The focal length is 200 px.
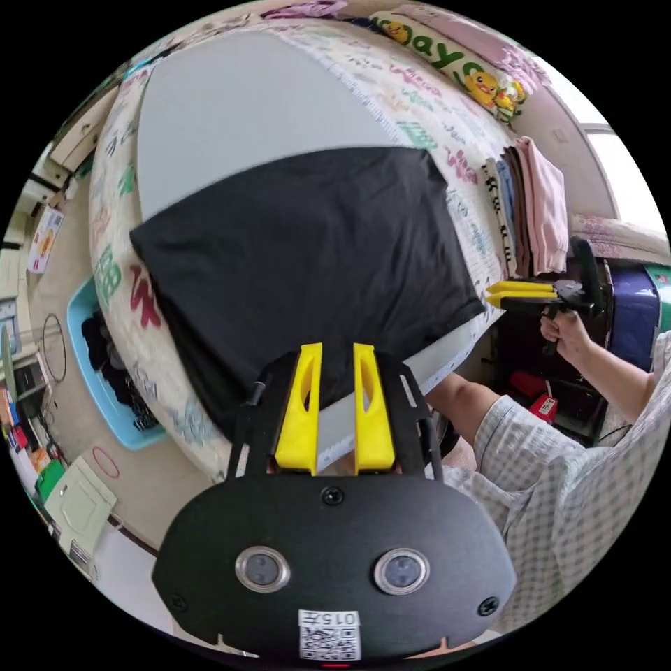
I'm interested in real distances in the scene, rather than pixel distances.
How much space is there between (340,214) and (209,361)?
0.249 metres

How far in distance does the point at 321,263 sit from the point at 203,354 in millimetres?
182

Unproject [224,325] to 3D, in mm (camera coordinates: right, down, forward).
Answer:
(-132, -19, 204)

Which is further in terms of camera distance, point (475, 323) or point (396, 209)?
point (475, 323)

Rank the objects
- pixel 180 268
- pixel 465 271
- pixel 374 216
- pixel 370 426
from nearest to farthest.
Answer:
1. pixel 370 426
2. pixel 180 268
3. pixel 374 216
4. pixel 465 271

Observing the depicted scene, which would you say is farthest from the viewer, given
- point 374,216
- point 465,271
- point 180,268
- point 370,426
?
point 465,271

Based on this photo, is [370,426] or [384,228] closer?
[370,426]

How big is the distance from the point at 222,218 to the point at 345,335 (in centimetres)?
22.0

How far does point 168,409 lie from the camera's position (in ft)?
0.665

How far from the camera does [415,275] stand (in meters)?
0.276

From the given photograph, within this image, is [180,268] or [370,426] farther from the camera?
[180,268]

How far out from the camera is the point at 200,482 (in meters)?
0.225

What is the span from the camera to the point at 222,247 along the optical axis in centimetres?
19.6

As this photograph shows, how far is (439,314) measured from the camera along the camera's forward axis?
0.980 feet

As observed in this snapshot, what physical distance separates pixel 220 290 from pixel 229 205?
113mm

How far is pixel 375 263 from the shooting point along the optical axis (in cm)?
25.4

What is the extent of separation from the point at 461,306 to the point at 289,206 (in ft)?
1.066

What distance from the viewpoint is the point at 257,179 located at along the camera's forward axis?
0.628 feet

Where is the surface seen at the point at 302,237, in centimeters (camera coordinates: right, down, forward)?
(-4.4, -12.9, 22.2)

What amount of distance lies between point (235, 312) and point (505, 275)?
0.619 m

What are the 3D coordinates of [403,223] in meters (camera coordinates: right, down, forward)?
(0.100, -0.180, 0.259)

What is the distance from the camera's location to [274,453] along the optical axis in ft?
0.203

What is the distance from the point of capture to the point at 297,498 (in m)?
0.044
